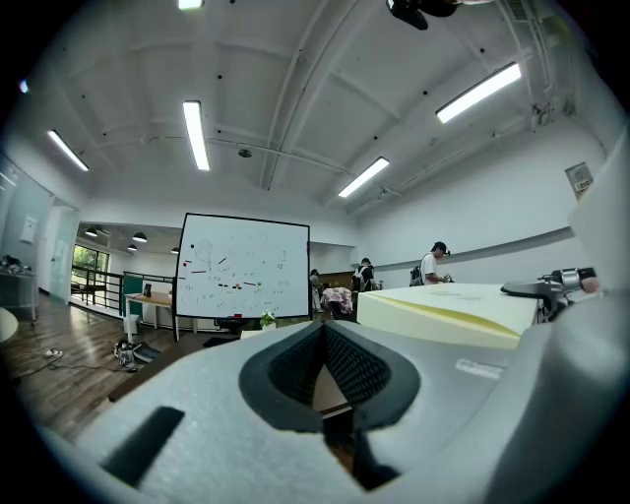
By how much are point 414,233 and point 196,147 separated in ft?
14.09

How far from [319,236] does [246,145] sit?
2769 millimetres

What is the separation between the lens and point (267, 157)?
8.446 ft

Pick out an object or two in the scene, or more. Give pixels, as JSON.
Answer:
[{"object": "board", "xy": [443, 311]}]

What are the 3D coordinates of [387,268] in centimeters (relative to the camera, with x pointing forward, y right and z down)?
(373.5, 186.0, 47.8)

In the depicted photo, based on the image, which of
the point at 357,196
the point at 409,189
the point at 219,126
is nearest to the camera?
the point at 219,126

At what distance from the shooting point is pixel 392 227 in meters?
3.55

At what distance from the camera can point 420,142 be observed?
1.98 metres

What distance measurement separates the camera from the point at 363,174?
7.601 feet

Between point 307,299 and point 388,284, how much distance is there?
3023mm

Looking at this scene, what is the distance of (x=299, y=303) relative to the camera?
135.3 centimetres

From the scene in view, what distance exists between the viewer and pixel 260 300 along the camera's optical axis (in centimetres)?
122.3

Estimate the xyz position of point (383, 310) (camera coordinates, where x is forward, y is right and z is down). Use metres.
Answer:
(0.202, 0.098, 0.090)

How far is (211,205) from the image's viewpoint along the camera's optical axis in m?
2.92

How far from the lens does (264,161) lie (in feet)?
8.75

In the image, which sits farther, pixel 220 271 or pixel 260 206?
pixel 260 206

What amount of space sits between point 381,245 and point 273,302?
340.6 centimetres

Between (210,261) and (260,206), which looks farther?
(260,206)
